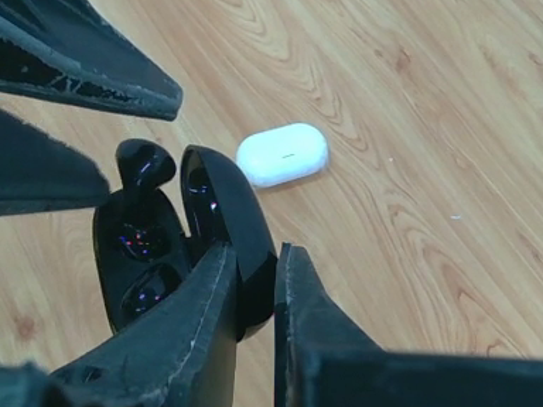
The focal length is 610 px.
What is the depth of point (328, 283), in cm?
41.2
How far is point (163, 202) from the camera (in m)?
0.159
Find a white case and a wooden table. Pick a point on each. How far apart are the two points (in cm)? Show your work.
White case: at (280, 153), depth ≈ 42.7 cm
Wooden table: at (530, 205), depth ≈ 45.8 cm
Gap across the image ≈ 19.4 cm
Depth gap = 45.8 - 42.7 = 3.1 cm
Distance = √(gap across the image² + depth gap²) = √(19.4² + 3.1²) = 19.6 cm
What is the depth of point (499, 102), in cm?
50.1
